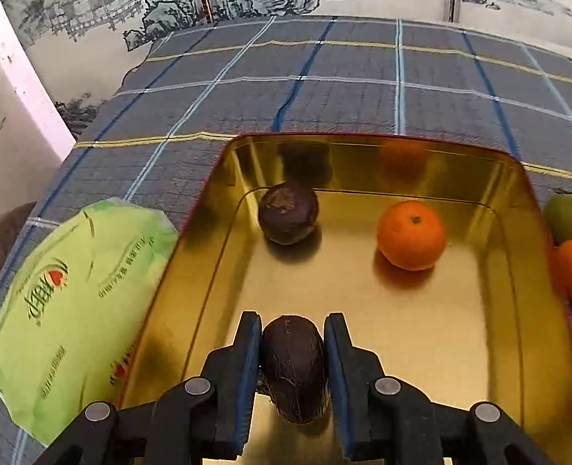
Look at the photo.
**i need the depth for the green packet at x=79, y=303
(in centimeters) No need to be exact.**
Around 12 centimeters

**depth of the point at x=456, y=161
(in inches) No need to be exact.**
Around 7 inches

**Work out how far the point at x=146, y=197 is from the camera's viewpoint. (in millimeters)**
Around 248 millimeters

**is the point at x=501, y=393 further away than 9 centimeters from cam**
Yes

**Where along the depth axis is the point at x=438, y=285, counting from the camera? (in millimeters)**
Around 171 millimeters

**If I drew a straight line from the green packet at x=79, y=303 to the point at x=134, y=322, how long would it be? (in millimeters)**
Around 26 millimeters

